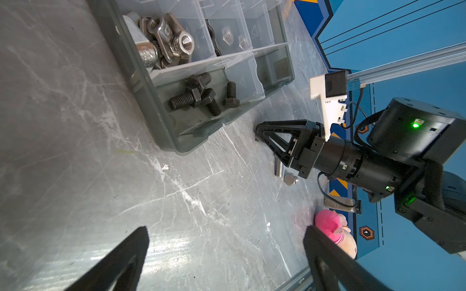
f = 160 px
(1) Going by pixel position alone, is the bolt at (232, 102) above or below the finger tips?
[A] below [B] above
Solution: [B]
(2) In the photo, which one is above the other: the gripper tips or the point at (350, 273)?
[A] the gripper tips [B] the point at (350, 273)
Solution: [A]
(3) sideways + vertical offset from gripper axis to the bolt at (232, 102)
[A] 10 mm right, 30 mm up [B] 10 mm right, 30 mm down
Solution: [A]
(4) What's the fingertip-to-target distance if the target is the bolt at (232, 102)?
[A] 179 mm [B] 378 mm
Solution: [A]
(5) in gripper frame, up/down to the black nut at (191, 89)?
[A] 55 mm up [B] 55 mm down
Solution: [A]
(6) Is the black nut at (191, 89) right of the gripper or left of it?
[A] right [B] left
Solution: [B]
